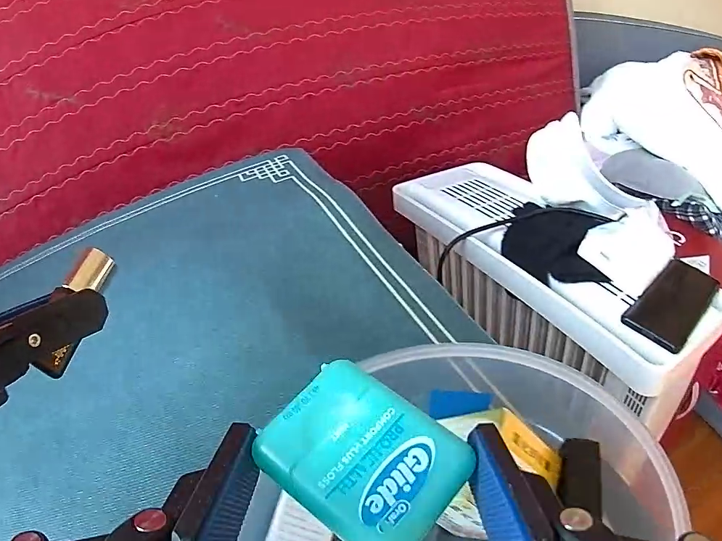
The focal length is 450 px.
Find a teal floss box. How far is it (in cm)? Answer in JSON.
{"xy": [362, 462], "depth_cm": 10.5}
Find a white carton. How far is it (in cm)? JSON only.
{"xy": [297, 540], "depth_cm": 16.7}
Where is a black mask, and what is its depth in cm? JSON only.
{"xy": [552, 252], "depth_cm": 50.7}
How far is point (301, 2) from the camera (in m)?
0.591
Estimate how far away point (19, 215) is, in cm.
54.4
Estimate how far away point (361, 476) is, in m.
0.103
